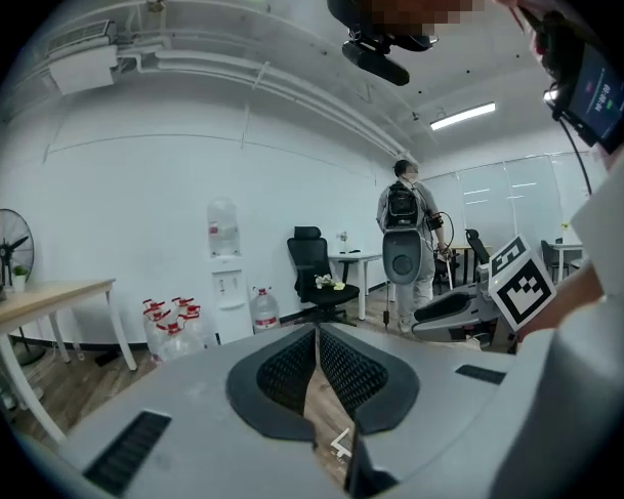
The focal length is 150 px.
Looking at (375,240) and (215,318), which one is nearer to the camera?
(215,318)

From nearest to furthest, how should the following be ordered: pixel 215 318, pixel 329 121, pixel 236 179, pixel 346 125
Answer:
pixel 215 318, pixel 236 179, pixel 346 125, pixel 329 121

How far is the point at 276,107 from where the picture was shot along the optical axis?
166.4 centimetres

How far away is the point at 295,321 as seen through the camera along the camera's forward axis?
5.706 ft

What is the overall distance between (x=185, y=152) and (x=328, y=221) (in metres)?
1.846

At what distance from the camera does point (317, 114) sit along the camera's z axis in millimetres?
2071

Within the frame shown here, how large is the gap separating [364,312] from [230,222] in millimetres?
1666

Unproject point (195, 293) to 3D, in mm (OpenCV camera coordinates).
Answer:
(-1055, 399, 1181)

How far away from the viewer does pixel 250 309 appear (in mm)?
1340

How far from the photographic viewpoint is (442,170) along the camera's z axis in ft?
8.792

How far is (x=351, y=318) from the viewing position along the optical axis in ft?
5.649

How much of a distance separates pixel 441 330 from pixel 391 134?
4.279 m

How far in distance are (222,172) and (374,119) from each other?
317.5 centimetres

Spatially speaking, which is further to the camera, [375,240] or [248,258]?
[375,240]

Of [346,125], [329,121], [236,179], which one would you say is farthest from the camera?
[329,121]

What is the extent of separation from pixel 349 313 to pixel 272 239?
1322 mm

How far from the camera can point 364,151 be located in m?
2.693

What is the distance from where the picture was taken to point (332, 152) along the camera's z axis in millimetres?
2196

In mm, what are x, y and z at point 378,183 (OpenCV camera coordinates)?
(1355, -1342, 2862)

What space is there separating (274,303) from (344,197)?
5.946ft

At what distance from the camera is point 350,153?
8.055ft

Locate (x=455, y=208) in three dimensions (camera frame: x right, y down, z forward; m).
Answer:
(3.127, -0.895, 2.577)

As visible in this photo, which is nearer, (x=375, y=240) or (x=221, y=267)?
(x=221, y=267)
